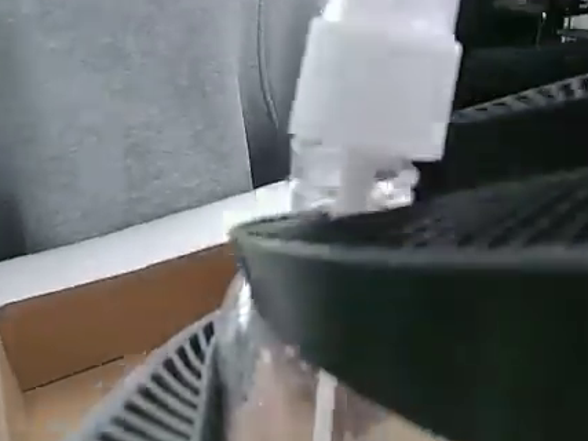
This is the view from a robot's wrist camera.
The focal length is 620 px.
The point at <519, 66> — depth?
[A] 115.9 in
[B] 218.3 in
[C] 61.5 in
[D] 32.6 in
[C] 61.5 in
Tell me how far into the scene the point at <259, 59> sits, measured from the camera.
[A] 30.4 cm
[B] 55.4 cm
[B] 55.4 cm
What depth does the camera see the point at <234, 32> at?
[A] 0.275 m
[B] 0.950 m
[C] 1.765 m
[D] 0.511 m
[D] 0.511 m
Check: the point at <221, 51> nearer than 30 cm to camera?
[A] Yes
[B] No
[B] No
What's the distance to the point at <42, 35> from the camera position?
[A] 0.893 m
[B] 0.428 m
[B] 0.428 m
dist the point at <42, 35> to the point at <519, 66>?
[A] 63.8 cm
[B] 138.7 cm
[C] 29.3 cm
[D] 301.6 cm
[B] 138.7 cm
